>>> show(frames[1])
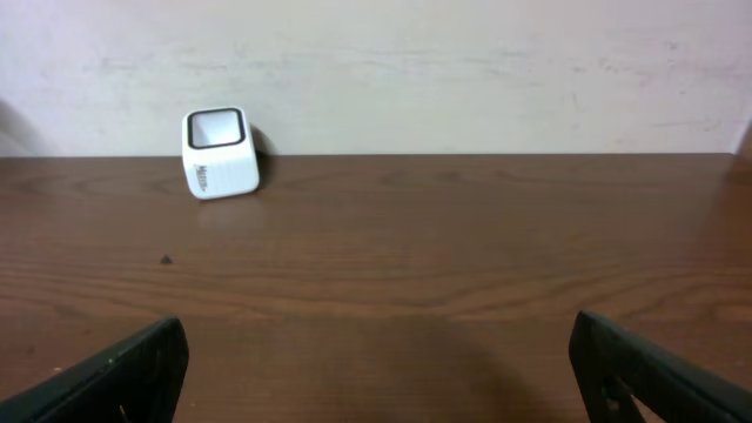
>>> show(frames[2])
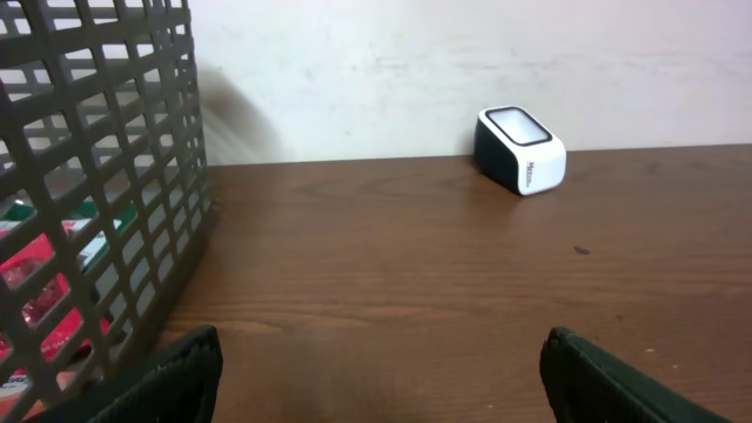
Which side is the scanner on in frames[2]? right
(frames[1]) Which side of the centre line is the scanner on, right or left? left
